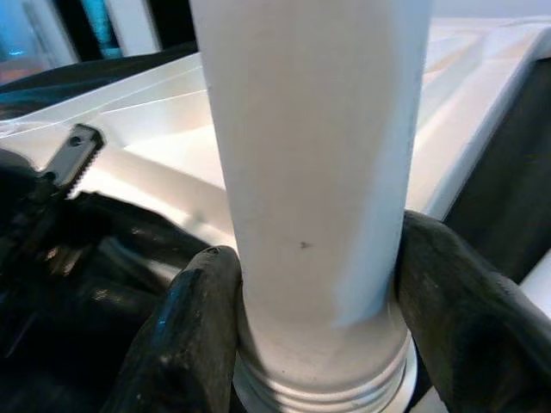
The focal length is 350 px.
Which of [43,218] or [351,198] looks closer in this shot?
[351,198]

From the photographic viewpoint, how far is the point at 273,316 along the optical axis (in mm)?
75

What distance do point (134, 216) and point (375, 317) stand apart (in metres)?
0.12

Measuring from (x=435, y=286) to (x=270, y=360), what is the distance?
0.134ft

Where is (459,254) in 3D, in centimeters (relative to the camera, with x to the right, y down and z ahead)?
(3.6, 1.0, 6.8)

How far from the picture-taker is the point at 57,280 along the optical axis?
134 mm

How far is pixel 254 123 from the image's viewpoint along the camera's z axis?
59 millimetres

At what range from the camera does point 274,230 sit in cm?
6.5

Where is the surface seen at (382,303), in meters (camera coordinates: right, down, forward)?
(0.024, 0.023, 0.077)

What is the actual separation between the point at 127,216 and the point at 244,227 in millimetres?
106

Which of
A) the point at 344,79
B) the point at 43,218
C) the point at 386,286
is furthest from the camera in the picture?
the point at 43,218

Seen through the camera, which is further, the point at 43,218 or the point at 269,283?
the point at 43,218

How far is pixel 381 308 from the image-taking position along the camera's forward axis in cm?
7.8

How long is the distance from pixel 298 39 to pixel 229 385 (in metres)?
0.07

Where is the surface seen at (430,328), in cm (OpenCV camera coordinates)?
(3.0, 2.4, 6.6)

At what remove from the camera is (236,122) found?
0.06 metres

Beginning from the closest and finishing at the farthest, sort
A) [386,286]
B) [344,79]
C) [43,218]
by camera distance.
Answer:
[344,79], [386,286], [43,218]

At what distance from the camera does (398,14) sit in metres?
0.05

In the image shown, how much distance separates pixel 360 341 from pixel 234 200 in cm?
4.3

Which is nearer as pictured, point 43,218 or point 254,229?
point 254,229

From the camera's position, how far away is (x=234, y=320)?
8.0 centimetres

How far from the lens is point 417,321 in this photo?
2.78 inches
